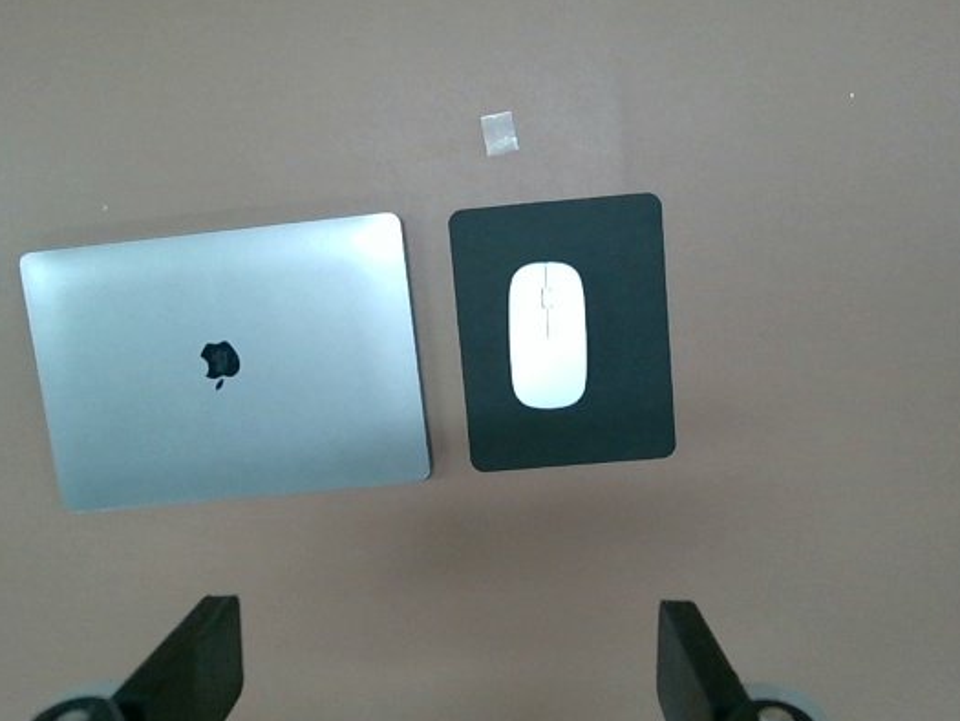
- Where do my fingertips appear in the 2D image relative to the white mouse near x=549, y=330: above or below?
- Below
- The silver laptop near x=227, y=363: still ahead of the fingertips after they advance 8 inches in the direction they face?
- Yes
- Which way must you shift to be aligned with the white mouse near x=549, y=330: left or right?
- Right
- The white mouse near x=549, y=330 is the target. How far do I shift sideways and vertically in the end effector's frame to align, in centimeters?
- 5.1 centimeters right / 4.2 centimeters up
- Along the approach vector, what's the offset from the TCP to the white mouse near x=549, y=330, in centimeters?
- ~39.3 centimeters
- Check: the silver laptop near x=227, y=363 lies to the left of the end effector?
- Yes
